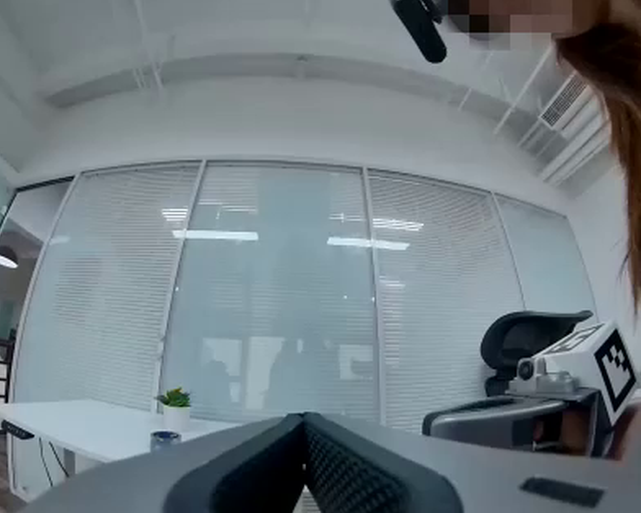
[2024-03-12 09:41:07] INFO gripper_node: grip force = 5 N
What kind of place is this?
An office with glass walls
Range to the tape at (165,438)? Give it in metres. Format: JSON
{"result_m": 0.5}
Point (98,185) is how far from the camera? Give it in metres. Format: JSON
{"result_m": 1.4}
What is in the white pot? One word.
Plant
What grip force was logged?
5 N
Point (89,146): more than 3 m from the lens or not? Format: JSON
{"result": false}
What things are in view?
Potted plant, white desk, black chair, blinds, a person's hair, black-and-white marker
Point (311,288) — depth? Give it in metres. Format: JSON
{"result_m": 1.2}
